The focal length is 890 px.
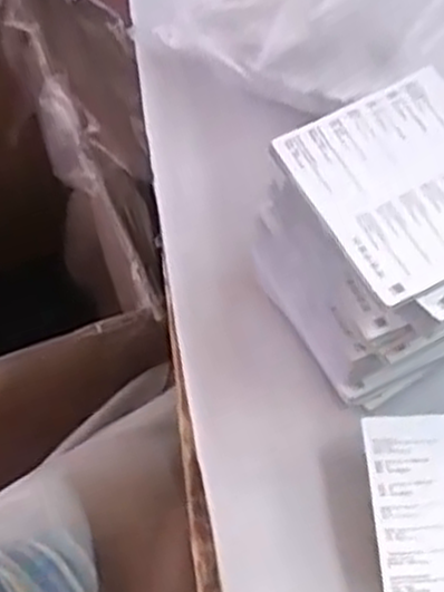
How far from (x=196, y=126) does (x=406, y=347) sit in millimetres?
196

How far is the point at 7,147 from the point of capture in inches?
38.02

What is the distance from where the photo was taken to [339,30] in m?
0.486

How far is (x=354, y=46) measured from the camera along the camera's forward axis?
1.607 ft

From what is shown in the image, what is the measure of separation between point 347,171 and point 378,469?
0.456 feet

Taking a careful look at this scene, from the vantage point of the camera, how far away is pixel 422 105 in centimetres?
42.6

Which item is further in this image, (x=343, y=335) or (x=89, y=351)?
(x=89, y=351)

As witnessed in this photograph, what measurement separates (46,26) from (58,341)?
37.6cm

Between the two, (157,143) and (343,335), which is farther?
(157,143)

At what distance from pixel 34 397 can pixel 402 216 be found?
14.40 inches

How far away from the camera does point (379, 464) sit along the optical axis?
413mm

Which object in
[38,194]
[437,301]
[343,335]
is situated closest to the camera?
[437,301]

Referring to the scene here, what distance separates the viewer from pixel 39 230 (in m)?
1.077

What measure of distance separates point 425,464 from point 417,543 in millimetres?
39

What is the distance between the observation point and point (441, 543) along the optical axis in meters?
0.398

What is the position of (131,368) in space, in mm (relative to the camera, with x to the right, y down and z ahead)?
(-70, 56, 681)

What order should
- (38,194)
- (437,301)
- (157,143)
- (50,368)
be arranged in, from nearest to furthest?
(437,301) < (157,143) < (50,368) < (38,194)

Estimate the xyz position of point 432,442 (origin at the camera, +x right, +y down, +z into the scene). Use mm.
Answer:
(101, 70, 420)

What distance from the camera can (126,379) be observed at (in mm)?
683

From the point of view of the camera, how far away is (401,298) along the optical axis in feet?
1.246

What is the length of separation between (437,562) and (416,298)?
0.121 meters

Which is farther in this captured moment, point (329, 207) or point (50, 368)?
point (50, 368)

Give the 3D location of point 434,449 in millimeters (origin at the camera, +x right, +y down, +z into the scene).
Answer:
(102, 74, 419)
